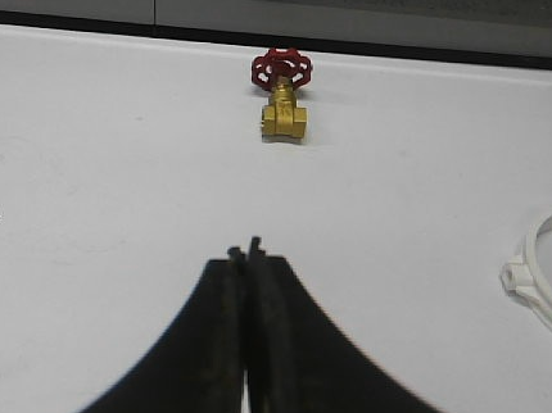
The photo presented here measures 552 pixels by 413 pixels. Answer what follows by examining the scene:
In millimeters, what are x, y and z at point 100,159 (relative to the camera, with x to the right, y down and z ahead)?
(-130, -35, 461)

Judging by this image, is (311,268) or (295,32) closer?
(311,268)

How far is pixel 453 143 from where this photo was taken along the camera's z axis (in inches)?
20.86

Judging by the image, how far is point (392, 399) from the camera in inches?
2.94

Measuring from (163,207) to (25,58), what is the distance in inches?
8.28

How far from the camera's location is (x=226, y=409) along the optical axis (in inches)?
2.87

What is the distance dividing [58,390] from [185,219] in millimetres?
139

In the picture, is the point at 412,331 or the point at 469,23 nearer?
the point at 412,331

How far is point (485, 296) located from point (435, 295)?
0.033 meters

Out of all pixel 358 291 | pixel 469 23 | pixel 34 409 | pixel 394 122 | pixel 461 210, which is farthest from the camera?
pixel 469 23

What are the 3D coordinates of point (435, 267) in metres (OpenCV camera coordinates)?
(0.107, 0.040, 0.436)

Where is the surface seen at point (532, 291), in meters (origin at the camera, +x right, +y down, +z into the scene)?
(0.163, 0.053, 0.419)

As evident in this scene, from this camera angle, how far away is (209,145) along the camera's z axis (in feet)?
1.601

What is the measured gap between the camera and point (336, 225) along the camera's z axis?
450 millimetres

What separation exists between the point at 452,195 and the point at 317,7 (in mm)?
212

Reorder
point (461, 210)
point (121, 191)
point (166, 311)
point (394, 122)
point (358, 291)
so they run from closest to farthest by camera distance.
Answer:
point (166, 311) → point (358, 291) → point (121, 191) → point (461, 210) → point (394, 122)

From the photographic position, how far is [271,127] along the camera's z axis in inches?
19.38

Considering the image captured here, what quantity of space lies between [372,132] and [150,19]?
9.12 inches

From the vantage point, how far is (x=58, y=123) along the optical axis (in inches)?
18.93

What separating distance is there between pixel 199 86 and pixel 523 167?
274 millimetres

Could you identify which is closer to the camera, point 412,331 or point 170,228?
point 412,331

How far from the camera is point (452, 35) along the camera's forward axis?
0.593 m

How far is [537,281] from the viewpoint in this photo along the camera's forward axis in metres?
0.419
